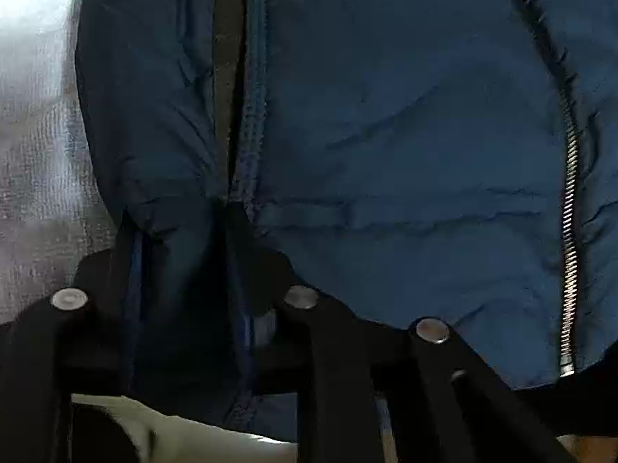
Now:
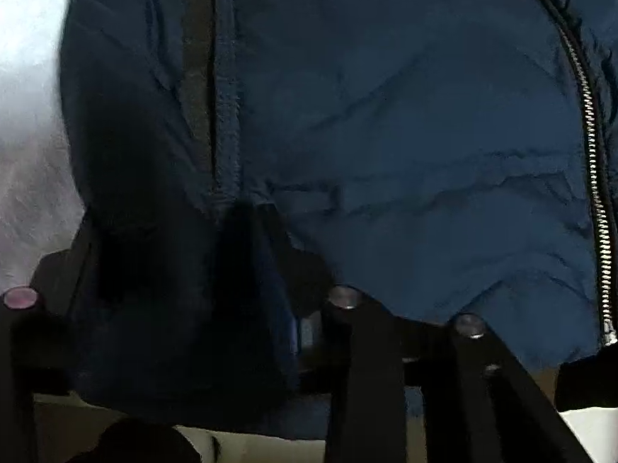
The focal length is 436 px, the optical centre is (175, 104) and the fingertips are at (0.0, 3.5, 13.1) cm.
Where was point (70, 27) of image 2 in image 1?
[90, 1]
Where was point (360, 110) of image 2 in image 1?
[380, 132]
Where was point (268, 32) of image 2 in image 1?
[298, 40]
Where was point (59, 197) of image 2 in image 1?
[54, 179]
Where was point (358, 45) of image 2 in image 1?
[381, 68]
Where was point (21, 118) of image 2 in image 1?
[19, 90]
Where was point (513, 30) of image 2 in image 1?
[515, 74]
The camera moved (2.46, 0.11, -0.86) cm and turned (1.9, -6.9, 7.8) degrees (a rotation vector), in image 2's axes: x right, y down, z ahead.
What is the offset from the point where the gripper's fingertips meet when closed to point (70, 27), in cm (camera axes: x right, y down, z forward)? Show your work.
Same point in image 1: (90, 1)
Lens distortion: small
With the camera's turn undone = (90, 1) rotated by (-1.9, 6.9, -7.8) degrees = (132, 26)
Parallax in x = 132 - 70 = 62 px
Pixels from centre = 132 - 175 = -43 px
Depth = (focal length × move right - pixels from centre × move ahead) / parallax = (436 × 2.46 - (-43) × (-0.86)) / 62 = (1072.56 - 36.98) / 62 = 1035.58 / 62 = 16.7 cm
Right of the camera = (x - centre x) × depth / focal length = (70 - 175) × 16.7 / 436 = -4.0 cm
Down from the camera = (y - centre y) × depth / focal length = (27 - 104) × 16.7 / 436 = -2.9 cm
From the fingertips = (right, down, depth) - fingertips = (-4.0, -2.9, 16.7) - (0.0, 3.5, 13.1) = (-4.0, -6.4, 3.6) cm
Would the fingertips close on that exact spot? no
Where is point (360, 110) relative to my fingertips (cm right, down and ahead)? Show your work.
Same point in image 1: (380, 132)
Lens distortion: noticeable, but triangulation still works here
With the camera's turn undone = (380, 132) rotated by (-1.9, 6.9, -7.8) degrees = (452, 115)
Parallax in x = 452 - 360 = 92 px
Pixels from centre = 452 - 175 = 277 px
Depth = (focal length × move right - pixels from centre × move ahead) / parallax = (436 × 2.46 - 277 × (-0.86)) / 92 = (1072.56 - (-238.22)) / 92 = 1310.78 / 92 = 14.2 cm
Right of the camera ≈ 6.4 cm
Down from the camera ≈ 0.2 cm
From the fingertips = (right, down, depth) - fingertips = (6.4, 0.2, 14.2) - (0.0, 3.5, 13.1) = (6.4, -3.3, 1.1) cm
Would the fingertips close on that exact spot? no
